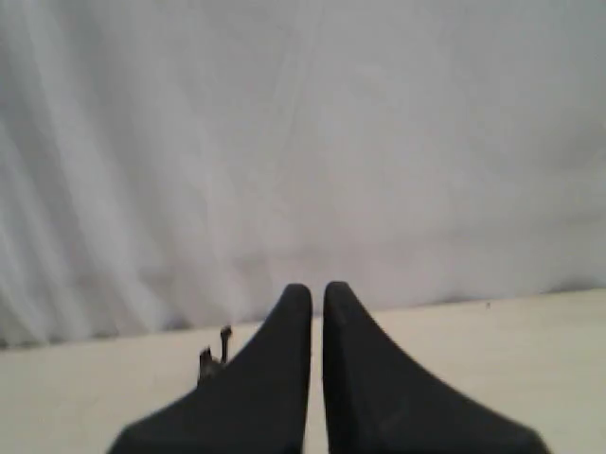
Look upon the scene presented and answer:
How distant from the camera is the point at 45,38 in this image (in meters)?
0.595

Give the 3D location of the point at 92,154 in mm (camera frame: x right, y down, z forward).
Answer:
(-289, -75, 648)

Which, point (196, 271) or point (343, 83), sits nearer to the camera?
point (343, 83)

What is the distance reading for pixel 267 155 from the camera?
2.061 feet

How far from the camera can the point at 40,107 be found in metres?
0.628

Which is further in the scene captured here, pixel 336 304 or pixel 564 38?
pixel 564 38

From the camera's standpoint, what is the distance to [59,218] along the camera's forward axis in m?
0.690

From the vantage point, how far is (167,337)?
2.434 ft

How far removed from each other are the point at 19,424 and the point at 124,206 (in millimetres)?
310

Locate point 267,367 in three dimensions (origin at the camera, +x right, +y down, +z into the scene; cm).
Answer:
(-0.6, 2.6, 7.6)

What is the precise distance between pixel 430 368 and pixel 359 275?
0.547 ft

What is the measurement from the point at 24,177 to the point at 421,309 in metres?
0.602

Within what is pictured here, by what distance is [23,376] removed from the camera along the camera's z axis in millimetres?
711

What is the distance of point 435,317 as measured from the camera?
0.664 m

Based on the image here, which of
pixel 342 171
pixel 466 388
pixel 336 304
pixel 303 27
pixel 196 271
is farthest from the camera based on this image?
pixel 196 271

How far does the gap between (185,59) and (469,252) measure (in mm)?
461

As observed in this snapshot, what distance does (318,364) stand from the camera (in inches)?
24.07

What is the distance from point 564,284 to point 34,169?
2.509ft

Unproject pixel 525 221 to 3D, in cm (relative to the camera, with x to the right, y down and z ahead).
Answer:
(30.2, 1.7, 63.3)

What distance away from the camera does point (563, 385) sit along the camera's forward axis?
1.675 feet

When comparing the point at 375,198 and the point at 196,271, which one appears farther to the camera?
the point at 196,271

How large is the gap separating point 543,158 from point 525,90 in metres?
0.092

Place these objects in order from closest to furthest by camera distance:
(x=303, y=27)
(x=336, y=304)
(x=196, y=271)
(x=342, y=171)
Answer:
1. (x=336, y=304)
2. (x=303, y=27)
3. (x=342, y=171)
4. (x=196, y=271)
